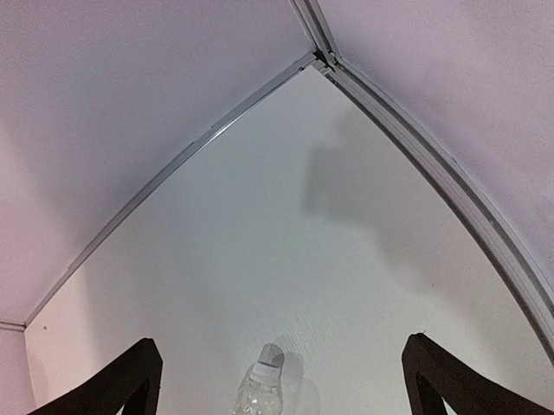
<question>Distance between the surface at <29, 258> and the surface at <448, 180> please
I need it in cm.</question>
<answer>approx. 82 centimeters</answer>
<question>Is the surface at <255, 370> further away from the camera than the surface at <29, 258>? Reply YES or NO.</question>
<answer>NO</answer>
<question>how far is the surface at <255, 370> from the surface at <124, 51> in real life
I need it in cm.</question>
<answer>approx. 46 centimeters</answer>
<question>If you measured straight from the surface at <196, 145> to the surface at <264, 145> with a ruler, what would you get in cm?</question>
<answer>approx. 15 centimeters</answer>
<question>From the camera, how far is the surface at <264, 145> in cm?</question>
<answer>approx. 43 centimeters</answer>
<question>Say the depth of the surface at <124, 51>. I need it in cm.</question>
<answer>approx. 34 centimeters</answer>
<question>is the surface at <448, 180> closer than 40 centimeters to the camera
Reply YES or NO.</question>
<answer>YES</answer>
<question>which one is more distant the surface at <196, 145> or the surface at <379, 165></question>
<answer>the surface at <196, 145></answer>
